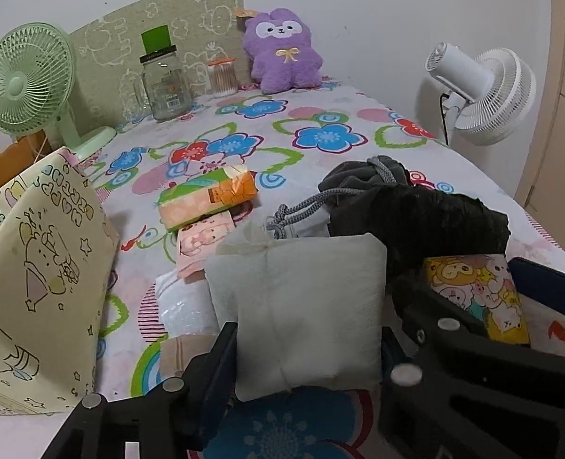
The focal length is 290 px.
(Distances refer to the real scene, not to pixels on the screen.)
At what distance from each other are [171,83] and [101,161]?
18.6 centimetres

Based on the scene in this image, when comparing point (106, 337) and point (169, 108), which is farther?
point (169, 108)

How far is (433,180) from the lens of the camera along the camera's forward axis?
0.747ft

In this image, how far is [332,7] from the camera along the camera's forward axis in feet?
1.738

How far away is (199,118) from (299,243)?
424 mm

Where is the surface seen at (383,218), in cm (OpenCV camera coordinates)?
(5.1, -0.6, 14.2)

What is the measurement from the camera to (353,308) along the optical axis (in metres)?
0.098

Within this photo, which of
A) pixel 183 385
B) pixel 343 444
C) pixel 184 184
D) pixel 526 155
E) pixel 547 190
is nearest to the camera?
pixel 183 385

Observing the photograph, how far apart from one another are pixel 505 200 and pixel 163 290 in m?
0.271

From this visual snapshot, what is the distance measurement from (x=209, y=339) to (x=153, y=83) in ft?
1.642

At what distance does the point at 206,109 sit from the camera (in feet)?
1.631

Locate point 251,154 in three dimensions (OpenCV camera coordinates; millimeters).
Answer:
(-34, -81, 305)

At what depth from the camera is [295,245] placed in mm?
115

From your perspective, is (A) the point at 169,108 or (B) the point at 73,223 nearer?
(B) the point at 73,223

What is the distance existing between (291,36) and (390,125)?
0.312m

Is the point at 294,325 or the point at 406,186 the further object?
the point at 406,186

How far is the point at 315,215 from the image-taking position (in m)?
0.199

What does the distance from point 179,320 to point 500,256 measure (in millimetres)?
177

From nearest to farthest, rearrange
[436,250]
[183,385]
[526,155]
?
[183,385] → [436,250] → [526,155]

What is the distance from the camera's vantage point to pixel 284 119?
38.1 cm

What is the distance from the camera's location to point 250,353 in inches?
3.84

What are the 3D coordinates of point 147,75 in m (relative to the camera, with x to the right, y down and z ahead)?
(-0.251, -0.285, 0.436)

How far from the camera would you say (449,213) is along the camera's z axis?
5.26 inches
